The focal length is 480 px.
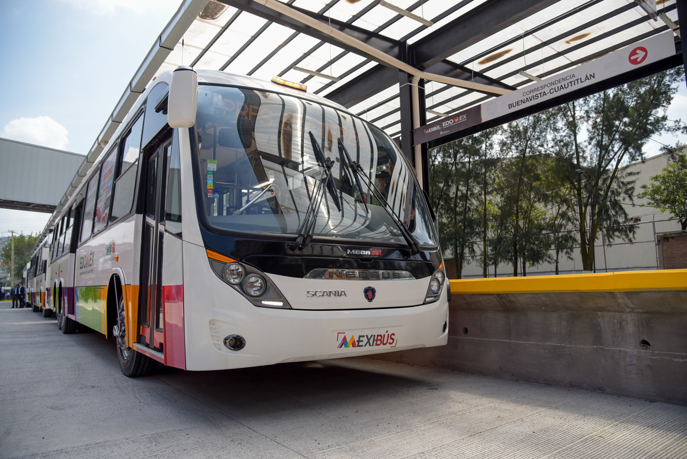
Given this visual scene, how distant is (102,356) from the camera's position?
7141 millimetres

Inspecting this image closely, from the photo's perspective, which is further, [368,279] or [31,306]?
[31,306]

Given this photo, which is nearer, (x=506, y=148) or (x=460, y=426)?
(x=460, y=426)

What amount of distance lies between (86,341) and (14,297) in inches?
1221

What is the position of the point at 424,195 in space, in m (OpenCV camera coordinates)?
(0.86, -0.36, 5.12)

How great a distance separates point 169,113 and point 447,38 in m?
9.70

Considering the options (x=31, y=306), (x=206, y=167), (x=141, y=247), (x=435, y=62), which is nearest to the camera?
(x=206, y=167)

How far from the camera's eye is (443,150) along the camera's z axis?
21500 millimetres

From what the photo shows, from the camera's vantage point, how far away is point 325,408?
3.86 meters

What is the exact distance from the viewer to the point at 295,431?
10.7ft

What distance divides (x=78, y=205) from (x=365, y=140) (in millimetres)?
7085

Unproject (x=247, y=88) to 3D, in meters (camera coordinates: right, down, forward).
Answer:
(-0.88, -1.29, 4.39)

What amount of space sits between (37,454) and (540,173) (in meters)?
20.5

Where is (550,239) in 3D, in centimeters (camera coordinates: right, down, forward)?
(882, 44, 2053)

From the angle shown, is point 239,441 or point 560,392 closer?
point 239,441

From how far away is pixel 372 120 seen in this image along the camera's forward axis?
1831 cm

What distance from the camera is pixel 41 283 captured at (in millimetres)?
16734

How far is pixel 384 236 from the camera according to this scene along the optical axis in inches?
166

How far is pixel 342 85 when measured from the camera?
602 inches

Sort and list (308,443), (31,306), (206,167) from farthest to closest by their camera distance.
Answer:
(31,306)
(206,167)
(308,443)

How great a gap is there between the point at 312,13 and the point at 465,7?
3486 mm

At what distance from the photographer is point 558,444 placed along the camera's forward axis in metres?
2.95

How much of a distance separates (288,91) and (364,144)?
92 cm
